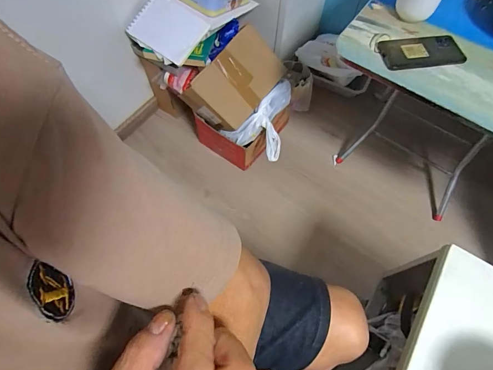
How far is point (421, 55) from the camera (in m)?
0.61
